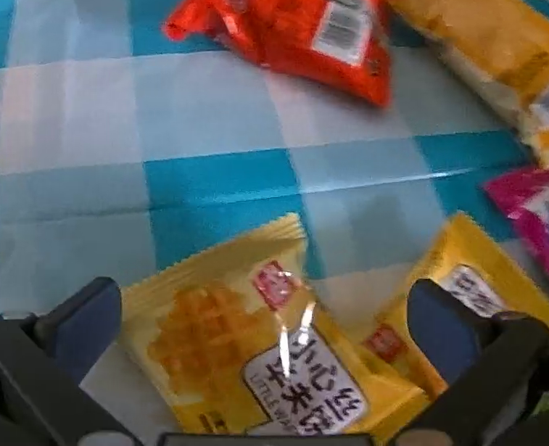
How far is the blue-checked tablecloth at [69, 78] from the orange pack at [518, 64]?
7.5 inches
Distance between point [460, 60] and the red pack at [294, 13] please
3.1 inches
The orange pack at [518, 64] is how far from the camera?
8.2 inches
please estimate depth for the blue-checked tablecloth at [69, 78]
8.1 inches
